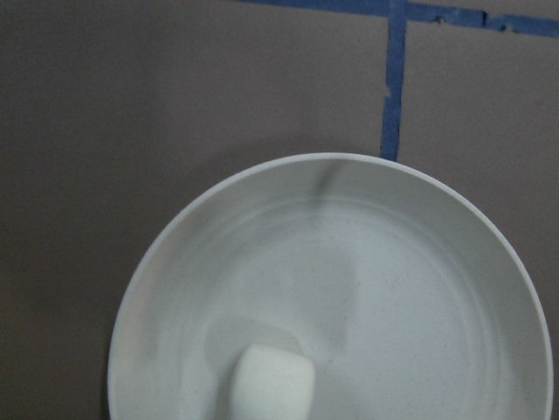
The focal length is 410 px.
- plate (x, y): (410, 262)
